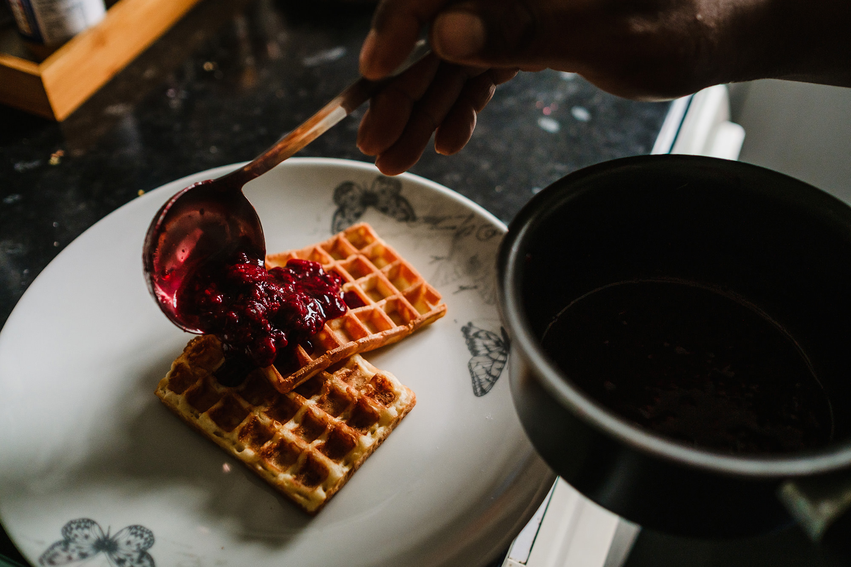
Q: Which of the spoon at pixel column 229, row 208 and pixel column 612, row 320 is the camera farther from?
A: spoon at pixel column 229, row 208
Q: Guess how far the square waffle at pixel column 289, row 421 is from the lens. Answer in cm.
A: 36.8
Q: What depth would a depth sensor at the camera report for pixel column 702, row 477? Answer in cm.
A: 22.8
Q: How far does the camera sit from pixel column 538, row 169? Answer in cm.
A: 51.1
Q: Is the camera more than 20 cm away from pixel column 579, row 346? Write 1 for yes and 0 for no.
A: 1
